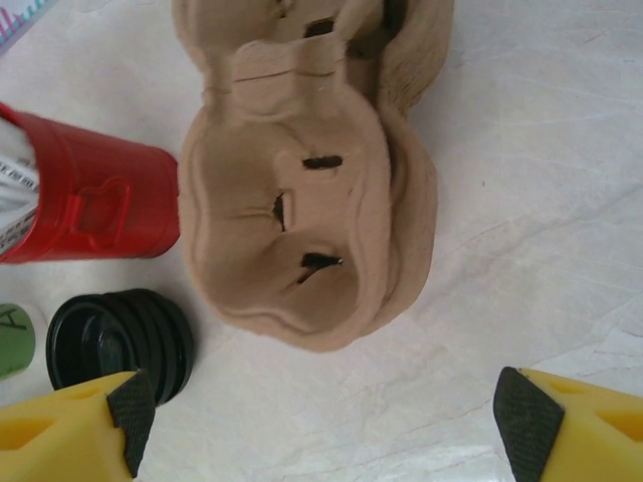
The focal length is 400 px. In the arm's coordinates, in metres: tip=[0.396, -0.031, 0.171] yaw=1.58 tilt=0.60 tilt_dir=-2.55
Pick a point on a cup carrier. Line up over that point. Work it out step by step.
Cup carrier: at (302, 200)
Spot straight below the gripper: (387, 330)
Gap right in the picture ≈ -0.046 m
Gap up in the picture ≈ 0.060 m
Picture right, in the arm's axes = (cos(yaw), sin(yaw)) = (cos(1.58), sin(1.58)) = (-0.009, 1.000)
Picture up, in the arm's axes = (-sin(yaw), cos(yaw)) = (-1.000, -0.009)
Move = gap right · picture right + gap up · picture up = -0.046 · (-0.009, 1.000) + 0.060 · (-1.000, -0.009) = (-0.060, -0.047) m
Goal = tip + move = (0.396, -0.031) + (-0.060, -0.047) = (0.336, -0.078) m
Length of the move = √((-0.060)² + (-0.047)²) = 0.076 m
Already lined up (within 0.02 m)? 0.076 ≥ 0.02, so no
